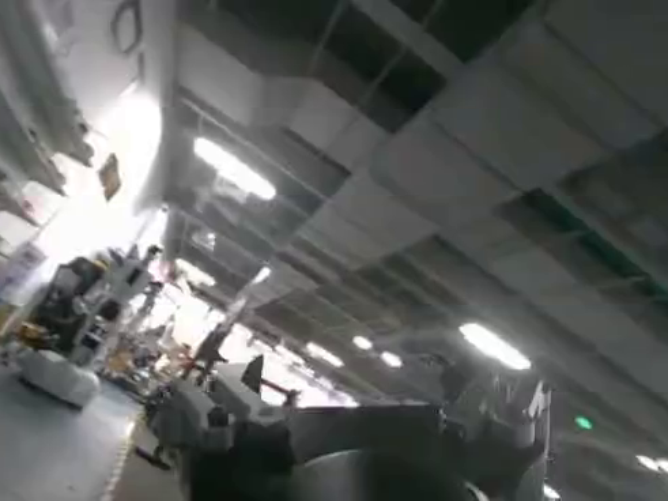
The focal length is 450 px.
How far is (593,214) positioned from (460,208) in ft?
3.50

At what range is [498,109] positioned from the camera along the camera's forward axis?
2.98 metres

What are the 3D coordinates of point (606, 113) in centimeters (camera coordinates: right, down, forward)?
(155.0, -77.8, 257.0)

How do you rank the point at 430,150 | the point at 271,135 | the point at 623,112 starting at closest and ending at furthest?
the point at 623,112
the point at 430,150
the point at 271,135

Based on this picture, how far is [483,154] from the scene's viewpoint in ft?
11.11

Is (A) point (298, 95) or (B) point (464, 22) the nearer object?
(B) point (464, 22)

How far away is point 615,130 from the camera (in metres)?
2.61

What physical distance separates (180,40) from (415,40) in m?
2.47

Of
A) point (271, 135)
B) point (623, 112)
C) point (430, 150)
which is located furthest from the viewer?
point (271, 135)

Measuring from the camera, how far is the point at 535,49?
8.235 ft

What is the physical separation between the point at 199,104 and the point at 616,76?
175.86 inches

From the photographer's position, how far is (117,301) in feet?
13.30

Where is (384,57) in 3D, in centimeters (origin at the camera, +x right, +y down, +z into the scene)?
(46.1, -177.1, 418.1)

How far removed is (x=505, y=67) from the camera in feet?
8.89

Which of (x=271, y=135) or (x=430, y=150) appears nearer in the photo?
(x=430, y=150)

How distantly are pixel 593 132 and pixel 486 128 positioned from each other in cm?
69.5

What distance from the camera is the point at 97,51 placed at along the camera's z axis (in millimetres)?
3419

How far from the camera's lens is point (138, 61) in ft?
13.58

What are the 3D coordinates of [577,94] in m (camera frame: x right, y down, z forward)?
(1.389, -0.887, 2.577)

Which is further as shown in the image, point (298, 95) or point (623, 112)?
point (298, 95)

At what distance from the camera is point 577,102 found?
261.4cm

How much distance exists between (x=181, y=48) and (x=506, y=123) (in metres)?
3.44

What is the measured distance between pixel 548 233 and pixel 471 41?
217.6 centimetres
